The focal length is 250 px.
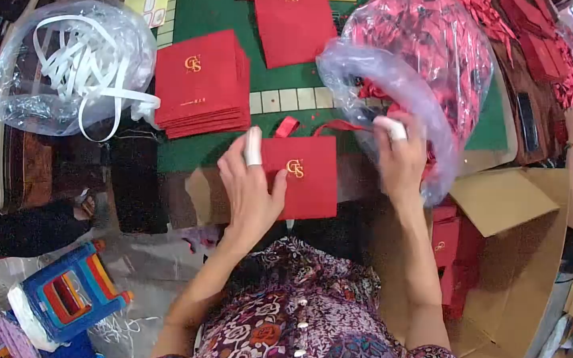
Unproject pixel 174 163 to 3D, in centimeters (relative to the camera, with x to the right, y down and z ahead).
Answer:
(-20.0, -2.9, 40.7)

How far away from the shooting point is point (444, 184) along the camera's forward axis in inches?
14.98

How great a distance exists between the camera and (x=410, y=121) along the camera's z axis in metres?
0.313

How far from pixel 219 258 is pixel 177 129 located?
21.4 centimetres

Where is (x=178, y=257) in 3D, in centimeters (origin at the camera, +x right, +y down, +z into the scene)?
(-43.9, 32.1, 89.8)

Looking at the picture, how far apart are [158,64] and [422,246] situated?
1.734 feet

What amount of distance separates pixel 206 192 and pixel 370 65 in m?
0.347

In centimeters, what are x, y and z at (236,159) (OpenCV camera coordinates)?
(-6.9, -2.7, 33.5)

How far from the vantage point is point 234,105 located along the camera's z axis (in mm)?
356

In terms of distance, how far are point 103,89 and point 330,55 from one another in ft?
1.148

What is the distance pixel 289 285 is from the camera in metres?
0.362

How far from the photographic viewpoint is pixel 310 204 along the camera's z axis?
1.344ft

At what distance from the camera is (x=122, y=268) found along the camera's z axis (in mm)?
855

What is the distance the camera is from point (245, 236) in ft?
1.104

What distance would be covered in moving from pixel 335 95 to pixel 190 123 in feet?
0.792

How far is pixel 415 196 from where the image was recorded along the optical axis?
326mm

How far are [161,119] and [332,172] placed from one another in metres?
0.293

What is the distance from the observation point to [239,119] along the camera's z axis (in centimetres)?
37.5
